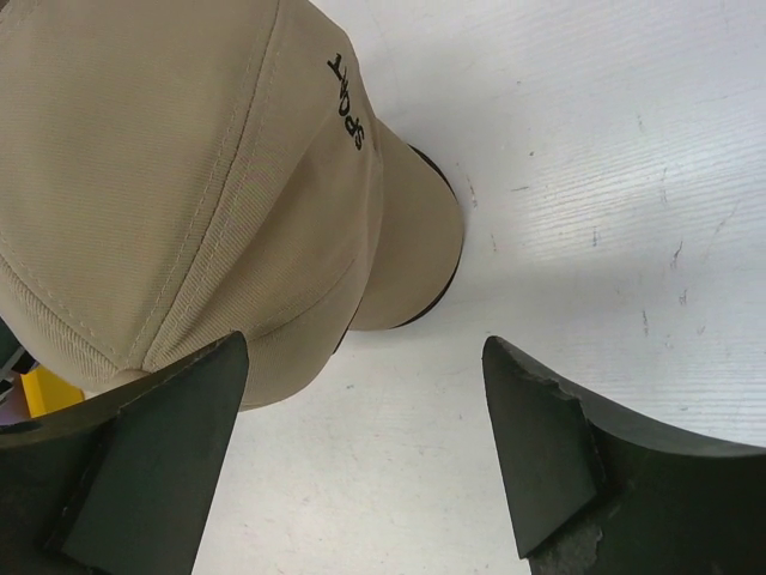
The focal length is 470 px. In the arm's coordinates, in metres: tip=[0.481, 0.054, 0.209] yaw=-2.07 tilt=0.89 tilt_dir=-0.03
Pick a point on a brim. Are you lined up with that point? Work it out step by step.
Brim: pixel (413, 240)
Going straight down, the gripper lands at: (514, 290)
Error right in the picture ≈ -0.040 m
Error up in the picture ≈ 0.033 m
Picture right, in the arm's axes = (cos(yaw), sin(yaw)) = (cos(-2.07), sin(-2.07)) = (-0.479, -0.878)
Picture up, in the arm's axes = (-sin(yaw), cos(yaw)) = (0.878, -0.479)
Move = error right × picture right + error up × picture up = -0.040 × (-0.479, -0.878) + 0.033 × (0.878, -0.479) = (0.048, 0.019) m
Goal = tip + move = (0.481, 0.054) + (0.048, 0.019) = (0.529, 0.073) m
Length of the move = √(0.048² + 0.019²) = 0.052 m
Lined up (within 0.02 m)? 0.052 ≥ 0.02, so no
